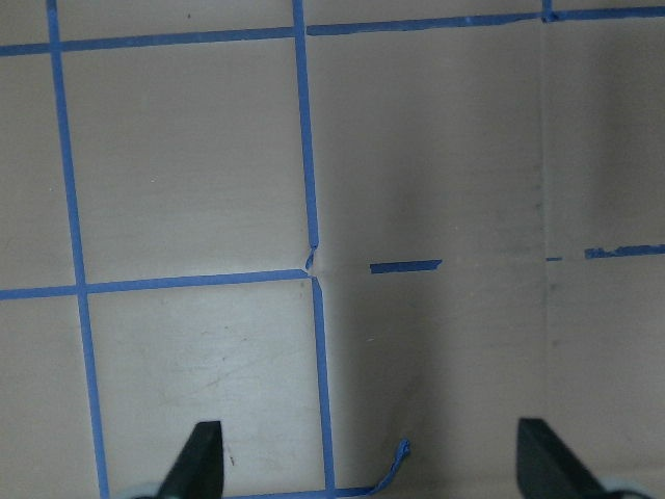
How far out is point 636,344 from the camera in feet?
1.679

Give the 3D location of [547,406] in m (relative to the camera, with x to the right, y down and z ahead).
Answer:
(0.226, 0.170, 0.516)

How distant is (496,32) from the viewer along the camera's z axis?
0.480m

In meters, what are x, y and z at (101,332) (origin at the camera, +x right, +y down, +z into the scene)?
(-0.246, 0.087, 0.501)

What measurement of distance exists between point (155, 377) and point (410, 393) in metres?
0.271

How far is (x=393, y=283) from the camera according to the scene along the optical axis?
0.501 metres

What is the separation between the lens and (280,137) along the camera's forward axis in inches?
19.11

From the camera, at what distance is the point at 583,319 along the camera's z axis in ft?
1.667

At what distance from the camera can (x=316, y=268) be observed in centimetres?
49.8

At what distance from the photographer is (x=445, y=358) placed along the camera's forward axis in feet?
1.670

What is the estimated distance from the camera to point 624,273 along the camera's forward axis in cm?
50.4

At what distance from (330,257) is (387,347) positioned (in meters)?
0.113

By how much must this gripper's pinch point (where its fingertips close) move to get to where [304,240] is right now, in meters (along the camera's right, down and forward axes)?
(-0.045, -0.067, 0.335)

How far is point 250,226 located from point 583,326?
366 mm

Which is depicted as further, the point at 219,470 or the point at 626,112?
the point at 626,112

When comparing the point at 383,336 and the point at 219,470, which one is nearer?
the point at 219,470

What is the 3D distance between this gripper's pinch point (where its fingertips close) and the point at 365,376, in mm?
358

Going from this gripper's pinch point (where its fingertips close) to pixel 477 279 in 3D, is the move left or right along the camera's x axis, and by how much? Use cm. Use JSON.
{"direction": "right", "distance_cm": 13.5}

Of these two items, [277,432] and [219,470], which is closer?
[219,470]

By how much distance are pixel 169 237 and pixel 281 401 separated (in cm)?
20.8

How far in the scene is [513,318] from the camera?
50.6 cm

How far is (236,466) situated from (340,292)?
21.9 cm

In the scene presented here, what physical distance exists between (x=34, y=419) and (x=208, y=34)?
439 mm

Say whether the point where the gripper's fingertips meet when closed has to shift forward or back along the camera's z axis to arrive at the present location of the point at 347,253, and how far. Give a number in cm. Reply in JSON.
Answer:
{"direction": "forward", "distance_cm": 33.7}

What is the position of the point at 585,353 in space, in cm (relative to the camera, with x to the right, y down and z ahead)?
(26.5, 11.2, 51.2)
